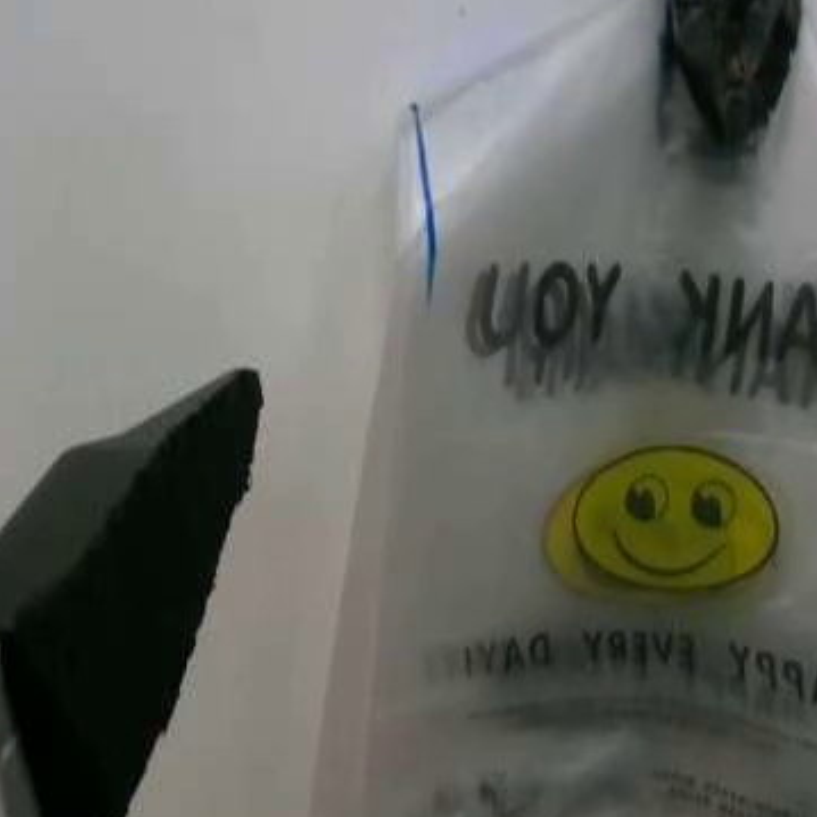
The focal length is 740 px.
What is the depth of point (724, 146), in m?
0.354
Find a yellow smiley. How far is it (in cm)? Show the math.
Position in the image: (667, 517)
Edge pixels: (548, 522), (774, 516)
Apparent size = √((774 − 548)² + (522 − 516)²) = 226 px
Actual size ≈ 11.9 cm
Distance from the camera = focal length × actual size / apparent size = 740 × 11.9 / 226 = 39.0 cm
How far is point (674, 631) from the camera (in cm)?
40.2
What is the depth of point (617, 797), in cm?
41.5
